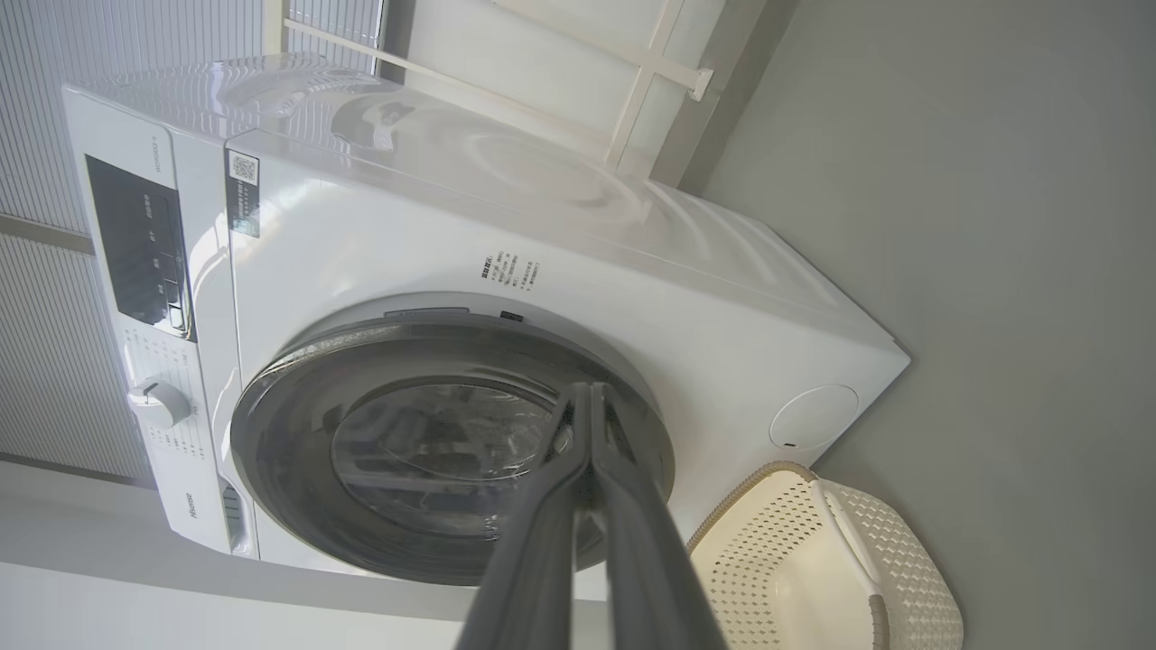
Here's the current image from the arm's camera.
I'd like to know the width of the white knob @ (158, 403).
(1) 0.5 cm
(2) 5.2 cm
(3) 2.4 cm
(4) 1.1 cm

(2)

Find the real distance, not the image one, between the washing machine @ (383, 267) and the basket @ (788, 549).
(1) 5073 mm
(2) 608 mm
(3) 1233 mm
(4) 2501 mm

(2)

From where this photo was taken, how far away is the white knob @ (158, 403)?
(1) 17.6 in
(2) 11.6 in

(1)

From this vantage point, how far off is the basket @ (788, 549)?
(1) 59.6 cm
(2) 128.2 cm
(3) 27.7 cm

(1)

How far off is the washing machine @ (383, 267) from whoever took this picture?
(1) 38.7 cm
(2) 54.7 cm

(1)

